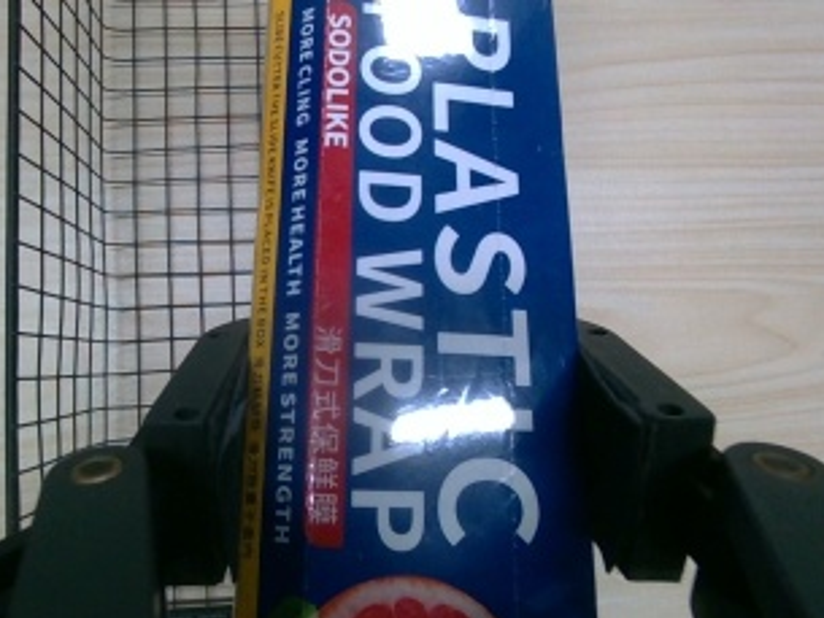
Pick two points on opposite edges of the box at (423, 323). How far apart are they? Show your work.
Physical size ≈ 4.8 cm
Opposite edges: (255, 323), (574, 323)
Apparent size = 574 - 255 = 319 px
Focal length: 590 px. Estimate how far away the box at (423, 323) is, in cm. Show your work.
Distance = focal length × physical size / apparent size = 590 × 4.8 / 319 = 8.9 cm
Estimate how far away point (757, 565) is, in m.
0.06
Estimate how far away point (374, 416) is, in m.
0.08
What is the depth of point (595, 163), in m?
0.25
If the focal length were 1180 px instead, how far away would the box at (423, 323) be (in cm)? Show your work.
Distance = focal length × physical size / apparent size = 1180 × 4.8 / 319 = 17.8 cm
